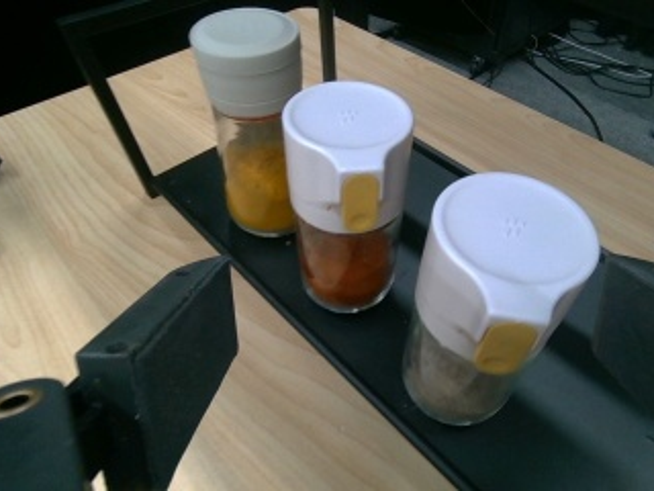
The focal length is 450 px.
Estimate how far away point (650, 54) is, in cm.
184.6
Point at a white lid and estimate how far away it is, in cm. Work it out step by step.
Position in the image: (244, 39)
Edge pixels: (197, 62), (299, 62)
Apparent size = 299 - 197 = 102 px
True size ≈ 5.2 cm
Depth = focal length · true size / apparent size = 450 · 5.2 / 102 = 22.9 cm
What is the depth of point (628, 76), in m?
1.732
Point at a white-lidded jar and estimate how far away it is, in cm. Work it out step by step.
Position in the image: (511, 250)
Edge pixels: (422, 256), (547, 337)
Apparent size = √((547 - 422)² + (337 - 256)²) = 149 px
True size ≈ 5.1 cm
Depth = focal length · true size / apparent size = 450 · 5.1 / 149 = 15.4 cm
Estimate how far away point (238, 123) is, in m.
0.250
